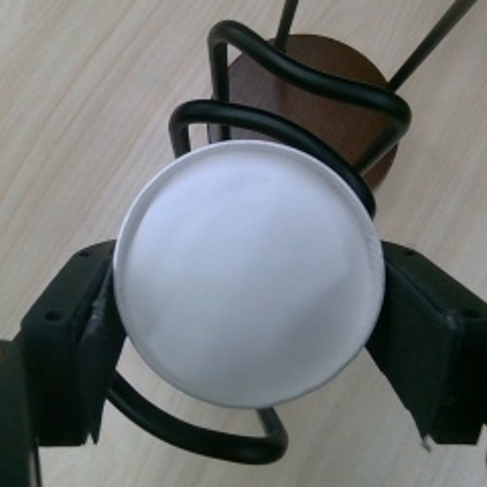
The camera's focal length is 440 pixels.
Operator: Find the true width of the top cup. In centimeters, please. Just the number.
Robot: 5.2
Operator: Depth estimate for the top cup, please. In centimeters, please. Just the number.
Robot: 8.5
